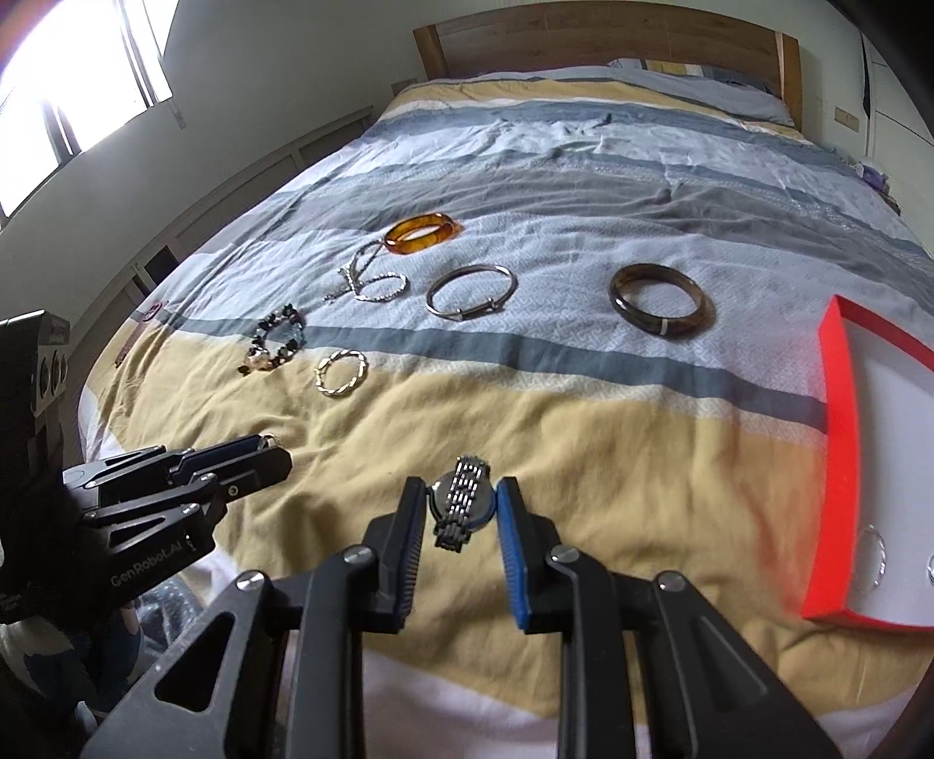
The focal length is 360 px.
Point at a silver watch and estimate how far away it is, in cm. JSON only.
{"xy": [460, 503], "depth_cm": 11.4}
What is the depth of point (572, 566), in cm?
7.4
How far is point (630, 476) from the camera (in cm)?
15.3
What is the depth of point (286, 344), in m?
0.29
